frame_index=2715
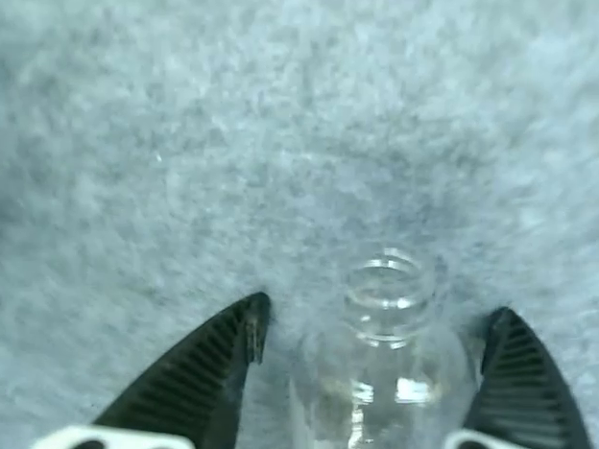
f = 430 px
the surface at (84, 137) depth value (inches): 3.9
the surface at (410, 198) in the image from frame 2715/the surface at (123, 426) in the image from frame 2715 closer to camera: surface at (123, 426) in the image from frame 2715
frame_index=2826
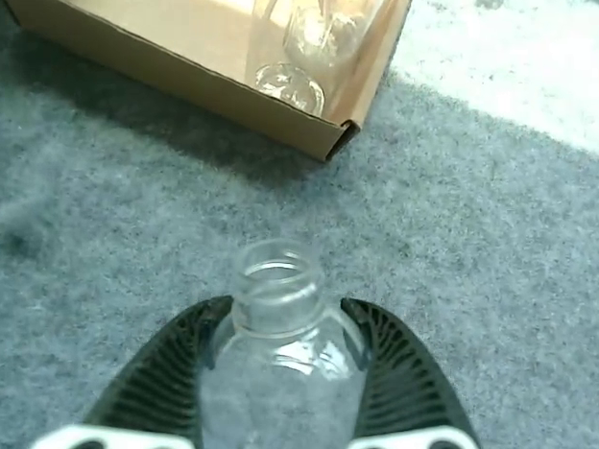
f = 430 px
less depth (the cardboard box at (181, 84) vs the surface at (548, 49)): cardboard box at (181, 84)
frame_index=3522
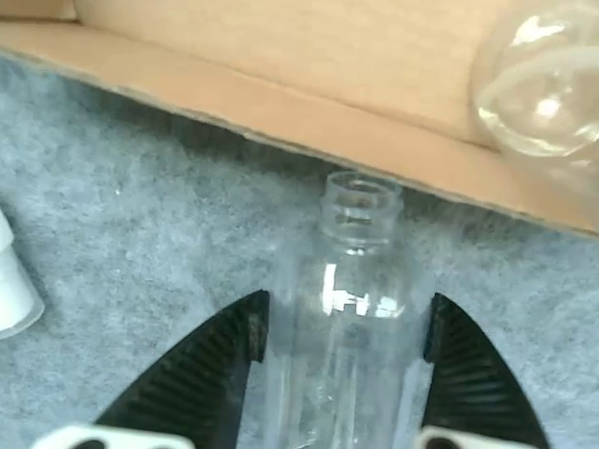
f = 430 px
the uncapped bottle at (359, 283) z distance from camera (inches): 4.4
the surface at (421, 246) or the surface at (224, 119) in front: surface at (224, 119)
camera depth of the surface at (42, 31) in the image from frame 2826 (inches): 7.4
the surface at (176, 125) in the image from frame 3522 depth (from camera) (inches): 4.3
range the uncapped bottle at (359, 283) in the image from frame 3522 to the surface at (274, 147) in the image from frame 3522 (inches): 1.6
